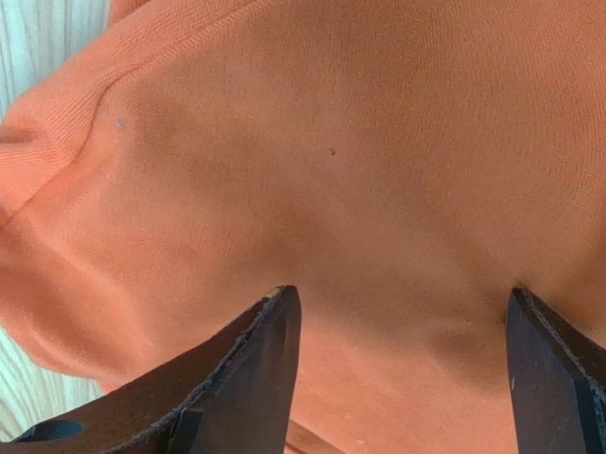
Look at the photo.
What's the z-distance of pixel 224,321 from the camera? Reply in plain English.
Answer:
Around 0.173 m.
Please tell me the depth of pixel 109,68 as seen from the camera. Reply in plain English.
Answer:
It's about 0.145 m away.
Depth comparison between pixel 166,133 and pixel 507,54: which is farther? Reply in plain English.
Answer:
I think pixel 166,133.
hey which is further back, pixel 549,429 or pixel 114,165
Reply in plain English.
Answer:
Pixel 114,165 is the farther one.
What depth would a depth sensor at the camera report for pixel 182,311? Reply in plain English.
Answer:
Its depth is about 0.175 m.
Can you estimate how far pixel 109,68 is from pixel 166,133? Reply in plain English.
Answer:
That's roughly 0.017 m.
